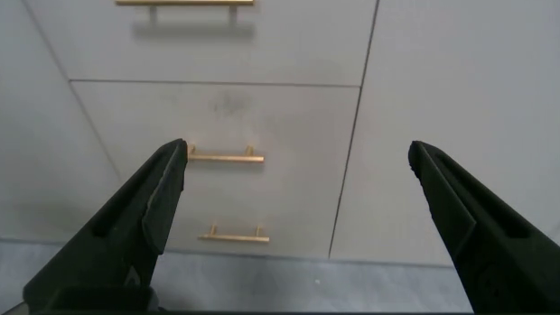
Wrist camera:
Question: Report the depth value at the surface at (503, 41). Give it in centimetres. No need to be exact. Tell me briefly.
Answer: Somewhere near 32 centimeters.

Question: Report the depth value at the surface at (26, 188). Give it in centimetres. No need to be exact. Tell me briefly.
Answer: Somewhere near 58 centimeters.

Question: Report the depth value at the surface at (11, 119). Give it in centimetres. No need to be exact. Tell me briefly.
Answer: Somewhere near 45 centimeters.

Question: Report the depth value at the surface at (390, 118). Give it in centimetres. No need to be exact. Tell me briefly.
Answer: Somewhere near 40 centimeters.

Question: Report the depth value at the surface at (295, 152). Give it in centimetres. No need to be exact. Tell me briefly.
Answer: Somewhere near 45 centimeters.

Question: Report the depth value at the surface at (418, 14). Give it in centimetres. No need to be exact. Tell me briefly.
Answer: Somewhere near 31 centimeters.

Question: Give the depth of the surface at (352, 235) relative to the camera. Give it in centimetres. No need to be exact. Answer in a sentence.
Answer: That's 61 centimeters.

